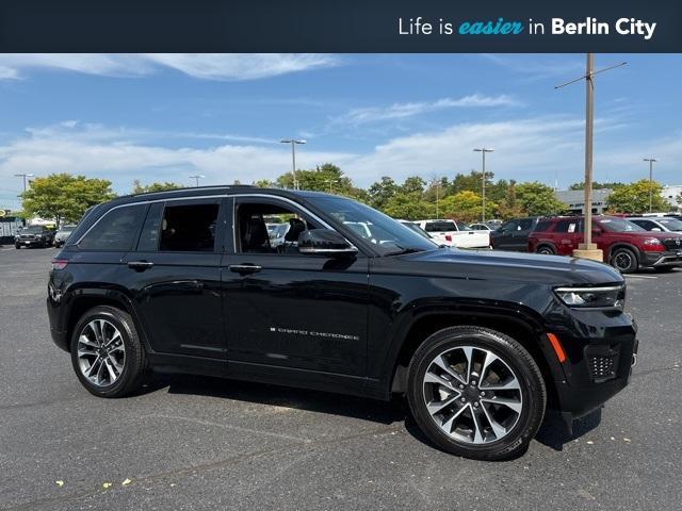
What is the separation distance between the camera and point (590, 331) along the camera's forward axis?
10.4 ft

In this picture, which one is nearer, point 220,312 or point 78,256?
point 220,312

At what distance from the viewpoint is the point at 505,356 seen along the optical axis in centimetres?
328

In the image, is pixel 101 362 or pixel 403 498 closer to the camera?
pixel 403 498

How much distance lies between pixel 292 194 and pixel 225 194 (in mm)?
588

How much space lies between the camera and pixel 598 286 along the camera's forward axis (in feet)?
10.7

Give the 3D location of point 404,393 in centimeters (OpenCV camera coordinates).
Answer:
(45, 98, 377)

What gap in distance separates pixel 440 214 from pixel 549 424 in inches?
2814

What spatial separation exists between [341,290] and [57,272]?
9.37ft

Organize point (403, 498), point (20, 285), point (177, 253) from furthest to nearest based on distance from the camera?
point (20, 285), point (177, 253), point (403, 498)

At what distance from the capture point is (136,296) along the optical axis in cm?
439

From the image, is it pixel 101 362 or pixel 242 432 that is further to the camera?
pixel 101 362

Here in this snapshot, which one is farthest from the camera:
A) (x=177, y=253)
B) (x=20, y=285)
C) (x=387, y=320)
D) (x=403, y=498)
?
(x=20, y=285)

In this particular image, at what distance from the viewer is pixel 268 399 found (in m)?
4.54

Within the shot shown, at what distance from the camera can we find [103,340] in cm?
463

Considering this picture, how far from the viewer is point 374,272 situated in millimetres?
3594

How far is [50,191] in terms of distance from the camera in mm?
57406

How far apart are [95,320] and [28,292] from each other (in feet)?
30.3

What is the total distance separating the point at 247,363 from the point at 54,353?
3.48 metres

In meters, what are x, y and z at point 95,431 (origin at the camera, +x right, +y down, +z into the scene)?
(-1.80, 1.29, 3.90)

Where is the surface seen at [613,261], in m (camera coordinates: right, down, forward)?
(7.68, 0.17, 15.02)

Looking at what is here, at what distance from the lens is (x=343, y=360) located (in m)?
3.69

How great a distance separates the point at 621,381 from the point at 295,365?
2.12 meters
